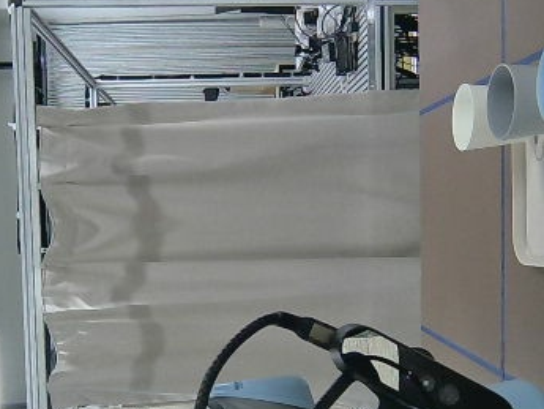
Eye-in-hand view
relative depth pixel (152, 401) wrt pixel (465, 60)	0.82 meters
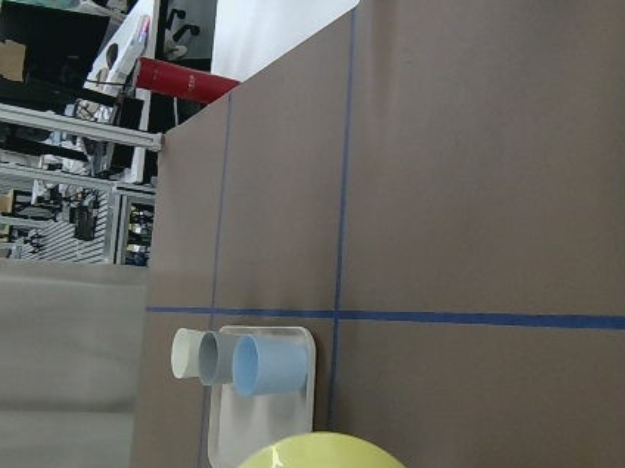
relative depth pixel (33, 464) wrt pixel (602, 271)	1.39 meters
